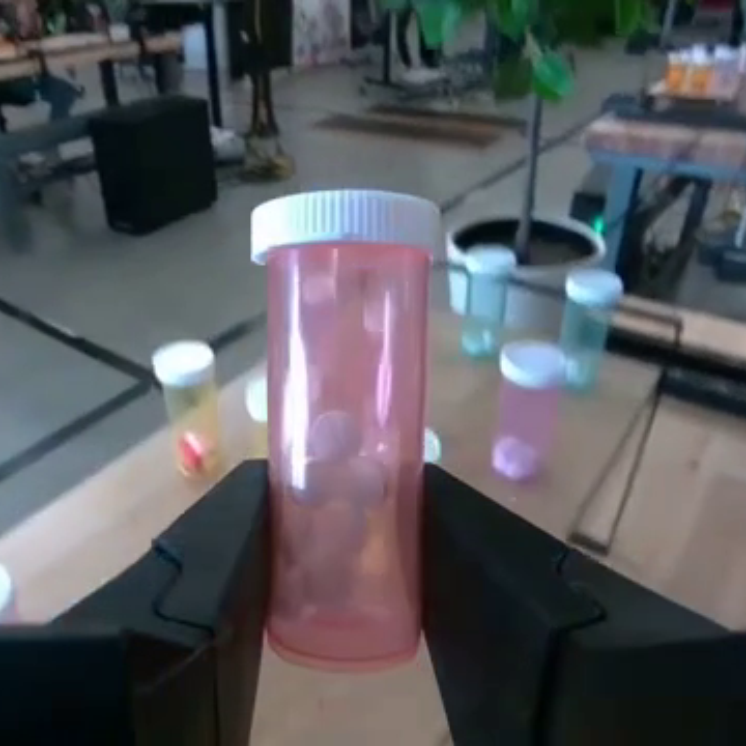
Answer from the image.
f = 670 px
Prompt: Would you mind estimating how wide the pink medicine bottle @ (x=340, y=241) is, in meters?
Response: About 0.022 m

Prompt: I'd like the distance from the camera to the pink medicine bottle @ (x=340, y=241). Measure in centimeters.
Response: About 9.2 cm

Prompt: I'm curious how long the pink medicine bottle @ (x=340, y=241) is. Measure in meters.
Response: About 0.065 m

